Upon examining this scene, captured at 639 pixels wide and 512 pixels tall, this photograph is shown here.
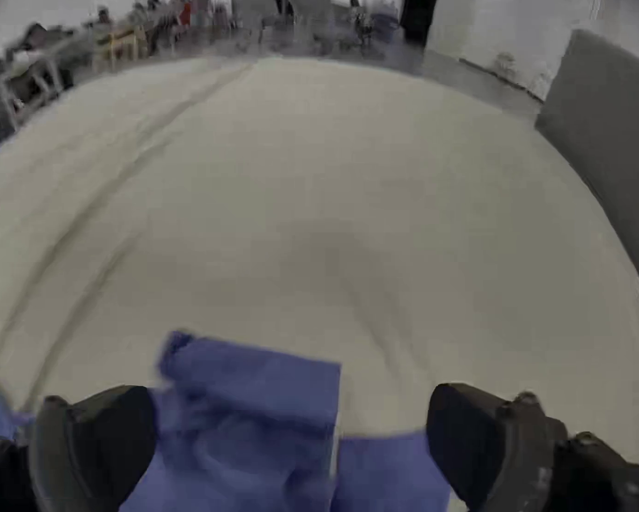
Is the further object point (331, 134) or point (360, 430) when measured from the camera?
point (331, 134)

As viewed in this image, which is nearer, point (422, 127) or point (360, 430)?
point (360, 430)

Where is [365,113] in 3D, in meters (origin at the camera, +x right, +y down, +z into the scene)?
(0.088, -0.260, 0.436)

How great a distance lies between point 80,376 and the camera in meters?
0.147

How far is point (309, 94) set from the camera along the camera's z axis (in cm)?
45.4

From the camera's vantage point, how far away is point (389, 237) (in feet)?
0.905

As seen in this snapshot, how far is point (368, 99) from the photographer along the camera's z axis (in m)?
0.482

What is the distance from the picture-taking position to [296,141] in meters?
0.350

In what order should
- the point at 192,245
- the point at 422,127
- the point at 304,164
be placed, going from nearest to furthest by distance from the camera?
1. the point at 192,245
2. the point at 304,164
3. the point at 422,127

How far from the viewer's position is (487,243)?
300 millimetres

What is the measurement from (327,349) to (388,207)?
181 mm

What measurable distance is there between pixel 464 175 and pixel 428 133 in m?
0.120

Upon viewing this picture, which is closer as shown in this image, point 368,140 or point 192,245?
point 192,245

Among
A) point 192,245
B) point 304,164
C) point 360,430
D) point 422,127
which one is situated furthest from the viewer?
point 422,127

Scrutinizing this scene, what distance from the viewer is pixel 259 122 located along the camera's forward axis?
14.58 inches

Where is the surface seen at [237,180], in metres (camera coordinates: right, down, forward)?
(-0.094, -0.089, 0.290)

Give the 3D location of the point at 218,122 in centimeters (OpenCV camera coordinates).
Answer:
(-15.5, -21.2, 36.0)

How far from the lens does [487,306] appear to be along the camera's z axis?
249mm

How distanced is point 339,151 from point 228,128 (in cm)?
17.1

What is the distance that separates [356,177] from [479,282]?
0.634ft

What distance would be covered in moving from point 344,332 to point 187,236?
17.6cm

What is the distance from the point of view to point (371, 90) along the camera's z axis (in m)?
0.516

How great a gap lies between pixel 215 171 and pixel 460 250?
30.9 centimetres
